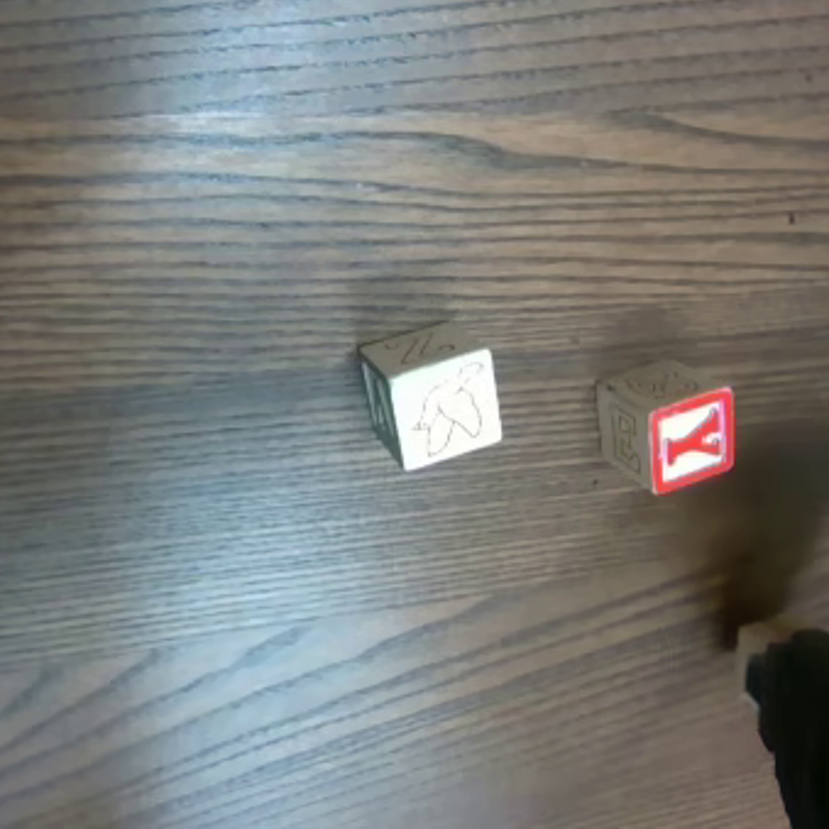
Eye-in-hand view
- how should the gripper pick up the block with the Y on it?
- Close the jaws on two opposite flat faces and lift it straight up.
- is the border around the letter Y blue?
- no, it's red
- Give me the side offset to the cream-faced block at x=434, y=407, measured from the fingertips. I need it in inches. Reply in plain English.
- 0.9 inches right to line up with the cream-faced block at x=434, y=407.
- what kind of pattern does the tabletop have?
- dark streaky wood grain
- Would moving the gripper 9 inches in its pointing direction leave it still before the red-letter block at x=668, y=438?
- Nope.
